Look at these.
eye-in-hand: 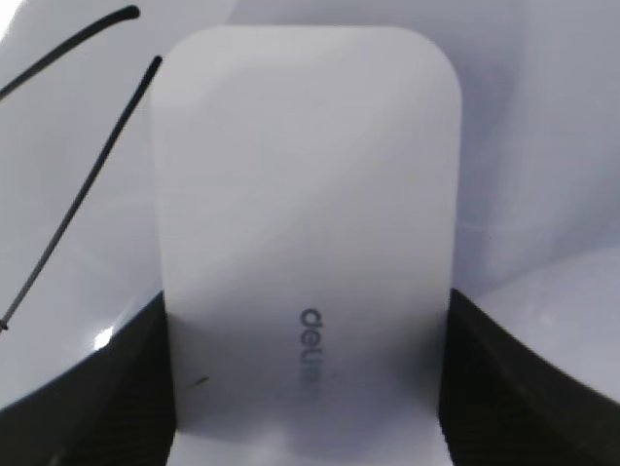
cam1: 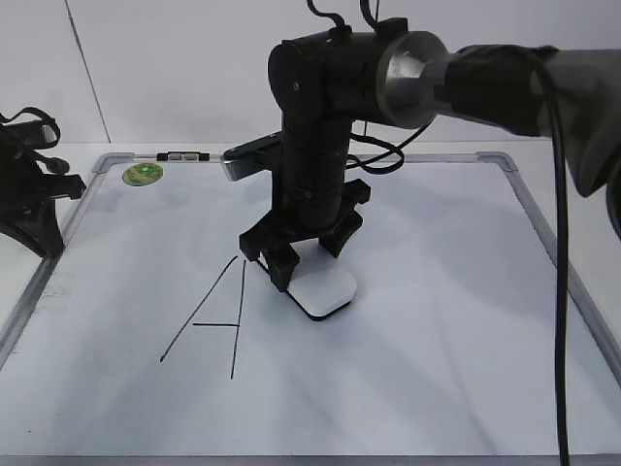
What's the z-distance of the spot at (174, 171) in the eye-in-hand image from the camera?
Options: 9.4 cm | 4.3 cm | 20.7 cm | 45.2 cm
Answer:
9.4 cm
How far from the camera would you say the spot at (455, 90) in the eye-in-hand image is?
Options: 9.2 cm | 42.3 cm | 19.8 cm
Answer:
9.2 cm
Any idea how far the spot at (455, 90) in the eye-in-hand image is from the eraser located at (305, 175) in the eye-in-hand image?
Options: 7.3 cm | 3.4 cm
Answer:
3.4 cm
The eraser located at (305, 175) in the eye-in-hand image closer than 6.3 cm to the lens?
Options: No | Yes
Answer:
No
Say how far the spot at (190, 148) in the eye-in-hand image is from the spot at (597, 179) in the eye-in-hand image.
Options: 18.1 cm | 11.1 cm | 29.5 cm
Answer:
11.1 cm
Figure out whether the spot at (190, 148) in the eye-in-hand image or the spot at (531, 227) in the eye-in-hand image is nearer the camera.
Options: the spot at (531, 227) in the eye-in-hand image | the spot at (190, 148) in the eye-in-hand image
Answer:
the spot at (190, 148) in the eye-in-hand image
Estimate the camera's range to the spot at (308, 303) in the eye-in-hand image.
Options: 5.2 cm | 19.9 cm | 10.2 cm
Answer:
10.2 cm
